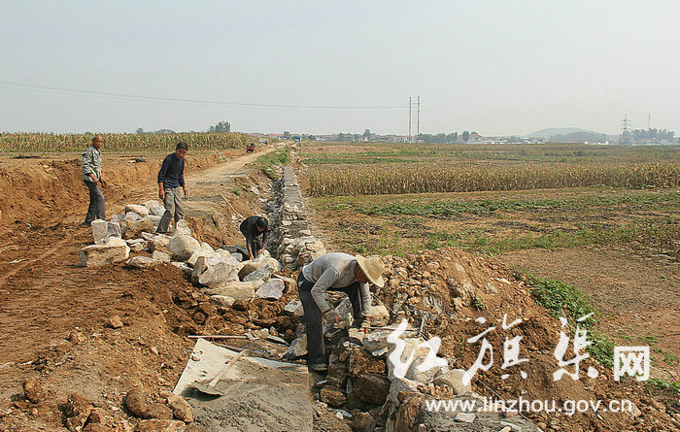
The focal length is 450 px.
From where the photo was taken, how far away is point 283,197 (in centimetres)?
1702

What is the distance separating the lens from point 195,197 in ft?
43.6

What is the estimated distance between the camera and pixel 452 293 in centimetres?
550

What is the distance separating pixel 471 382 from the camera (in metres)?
4.27

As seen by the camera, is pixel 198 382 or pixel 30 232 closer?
pixel 198 382

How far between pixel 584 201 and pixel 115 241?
1703 centimetres

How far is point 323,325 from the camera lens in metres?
4.95

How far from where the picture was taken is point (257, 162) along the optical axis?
1098 inches

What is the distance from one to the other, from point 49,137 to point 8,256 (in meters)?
27.9

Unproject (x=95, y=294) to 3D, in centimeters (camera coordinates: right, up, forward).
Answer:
(-288, -93, 529)

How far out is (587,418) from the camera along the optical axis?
3.76 m

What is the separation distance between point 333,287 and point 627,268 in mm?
6985

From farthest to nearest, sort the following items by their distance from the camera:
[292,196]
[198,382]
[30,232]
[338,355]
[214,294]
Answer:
1. [292,196]
2. [30,232]
3. [214,294]
4. [338,355]
5. [198,382]

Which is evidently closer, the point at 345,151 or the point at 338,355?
the point at 338,355

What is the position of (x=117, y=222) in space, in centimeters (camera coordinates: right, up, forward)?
(-371, -11, 747)

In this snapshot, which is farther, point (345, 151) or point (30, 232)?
point (345, 151)

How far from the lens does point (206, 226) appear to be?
10.0 meters

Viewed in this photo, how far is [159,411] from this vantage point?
3289 mm

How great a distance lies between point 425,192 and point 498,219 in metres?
7.75

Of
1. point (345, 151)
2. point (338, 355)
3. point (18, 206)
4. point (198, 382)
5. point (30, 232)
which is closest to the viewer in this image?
point (198, 382)

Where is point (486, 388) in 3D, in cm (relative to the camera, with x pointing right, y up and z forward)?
(137, -162, 420)

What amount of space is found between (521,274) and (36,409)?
598cm

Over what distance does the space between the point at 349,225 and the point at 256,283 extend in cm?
687
